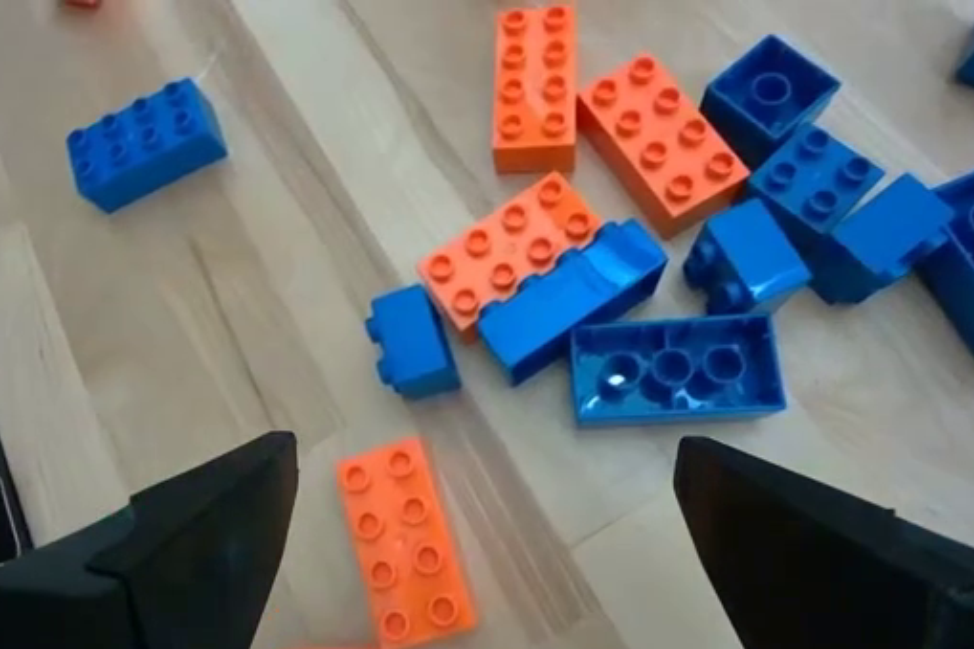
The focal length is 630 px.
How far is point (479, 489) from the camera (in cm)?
22.2
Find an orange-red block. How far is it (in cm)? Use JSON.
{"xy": [536, 31], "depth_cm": 24.6}
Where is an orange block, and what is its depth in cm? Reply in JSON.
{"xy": [682, 171], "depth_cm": 21.9}
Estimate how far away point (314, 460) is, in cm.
23.6
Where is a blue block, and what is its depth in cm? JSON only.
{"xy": [154, 140], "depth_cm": 26.4}
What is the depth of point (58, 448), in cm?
25.9
